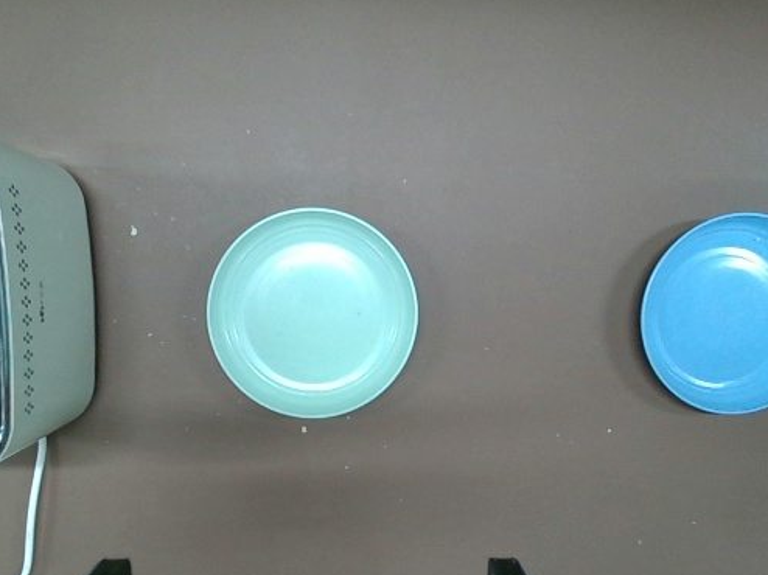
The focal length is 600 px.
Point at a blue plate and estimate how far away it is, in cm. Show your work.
Location: (740, 302)
Endpoints: (739, 213), (739, 412)
Size in pixels = 412 − 213 = 199 px
True size ≈ 19.8 cm
Distance from the camera = focal length × true size ÷ size in pixels = 600 × 19.8 ÷ 199 = 59.7 cm
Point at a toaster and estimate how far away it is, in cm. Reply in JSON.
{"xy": [5, 209], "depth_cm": 41.6}
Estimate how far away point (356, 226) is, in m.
0.564
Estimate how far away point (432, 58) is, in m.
0.569
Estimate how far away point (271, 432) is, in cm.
60.6
